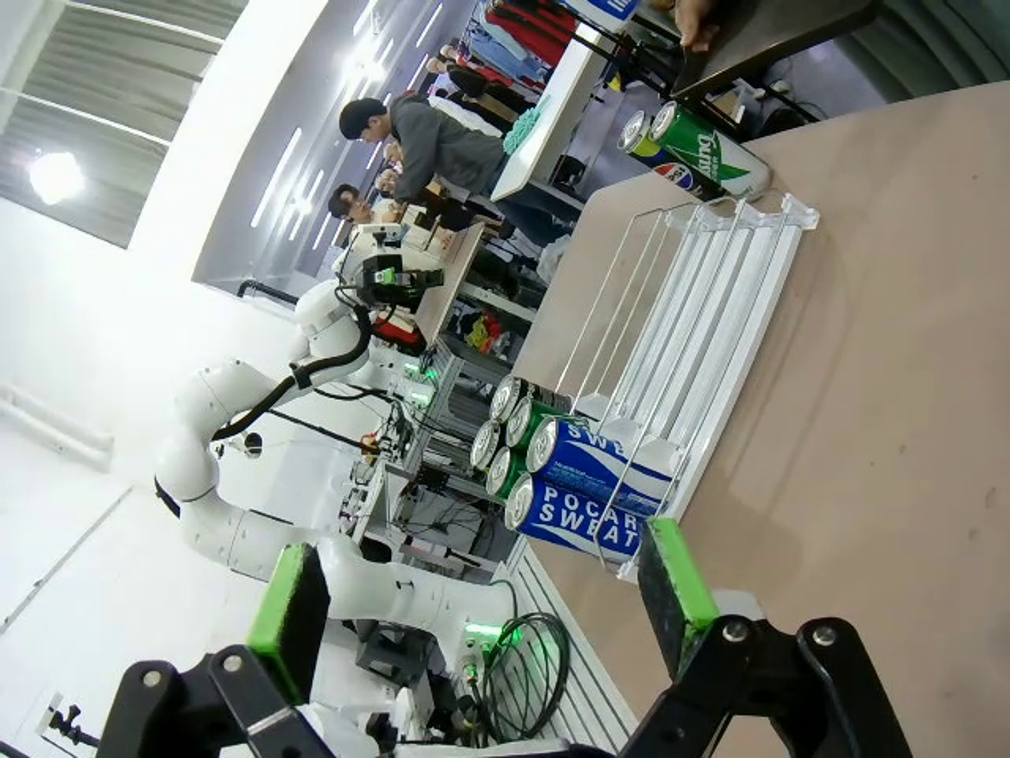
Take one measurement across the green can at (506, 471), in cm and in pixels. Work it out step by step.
Physical size ~ 4.9 cm
Endpoints: (494, 497), (516, 451)
Size in pixels = sqrt((516 - 494)**2 + (497 - 451)**2) = 51 px
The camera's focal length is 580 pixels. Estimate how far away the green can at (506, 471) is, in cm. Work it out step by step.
Depth = focal length * physical size / size in pixels = 580 * 4.9 / 51 = 55.7 cm
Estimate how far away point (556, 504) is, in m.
0.479
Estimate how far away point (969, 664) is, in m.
0.206
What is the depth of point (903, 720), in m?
0.228
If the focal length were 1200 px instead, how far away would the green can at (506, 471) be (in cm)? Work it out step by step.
Depth = focal length * physical size / size in pixels = 1200 * 4.9 / 51 = 115.3 cm
